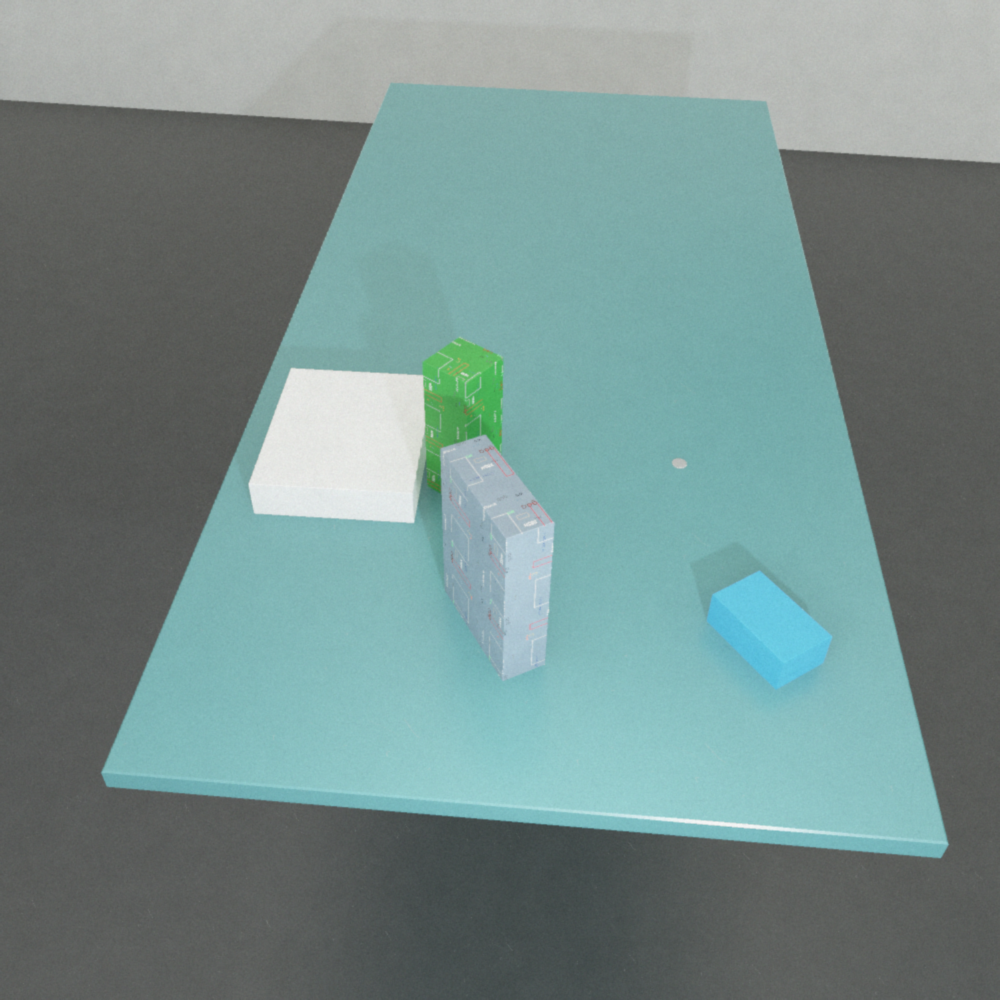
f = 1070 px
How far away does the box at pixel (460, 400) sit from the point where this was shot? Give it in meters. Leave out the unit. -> 1.30
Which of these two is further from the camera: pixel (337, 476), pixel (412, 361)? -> pixel (412, 361)
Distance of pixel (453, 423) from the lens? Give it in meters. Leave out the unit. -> 1.33
